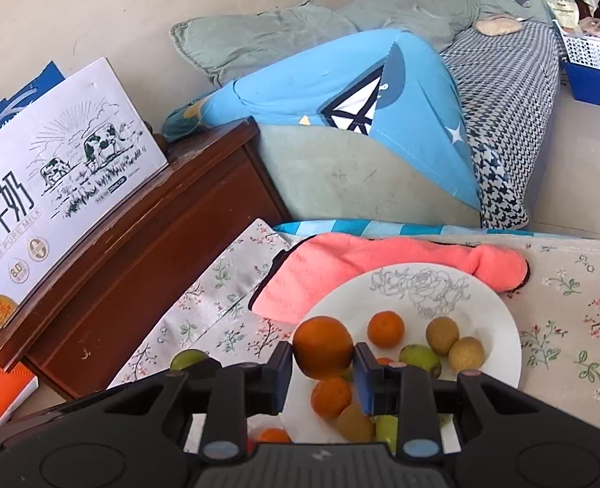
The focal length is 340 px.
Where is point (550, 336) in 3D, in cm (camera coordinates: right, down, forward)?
(20.2, 7.2, 21.3)

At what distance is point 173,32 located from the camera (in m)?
0.680

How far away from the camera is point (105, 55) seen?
0.641 metres

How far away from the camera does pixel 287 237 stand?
51.5 cm

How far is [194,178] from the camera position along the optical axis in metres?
0.441

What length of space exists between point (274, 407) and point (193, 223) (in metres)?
0.406

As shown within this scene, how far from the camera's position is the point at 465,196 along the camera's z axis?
1.189ft

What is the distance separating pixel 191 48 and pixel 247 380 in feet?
2.671

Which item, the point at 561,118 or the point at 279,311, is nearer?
the point at 279,311

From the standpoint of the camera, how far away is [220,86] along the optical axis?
0.682 metres

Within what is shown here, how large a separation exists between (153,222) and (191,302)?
11.8cm

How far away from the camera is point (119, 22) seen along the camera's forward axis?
2.113 ft

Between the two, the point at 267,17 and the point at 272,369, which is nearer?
the point at 272,369

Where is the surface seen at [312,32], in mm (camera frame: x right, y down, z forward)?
(26, -623, 858)

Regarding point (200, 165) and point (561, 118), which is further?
point (561, 118)

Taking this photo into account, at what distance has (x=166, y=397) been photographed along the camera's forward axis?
0.072 m

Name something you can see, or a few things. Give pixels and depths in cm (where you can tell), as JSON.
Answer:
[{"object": "blue cover", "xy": [326, 101], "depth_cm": 38.3}, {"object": "pink towel", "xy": [371, 259], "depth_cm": 35.1}, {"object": "milk carton box", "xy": [52, 159], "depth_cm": 35.5}, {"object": "green fruit", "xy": [419, 357]}, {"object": "orange", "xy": [323, 346], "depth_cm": 13.1}, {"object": "floral cloth", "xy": [599, 329], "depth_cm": 19.0}]

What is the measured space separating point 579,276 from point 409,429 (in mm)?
296
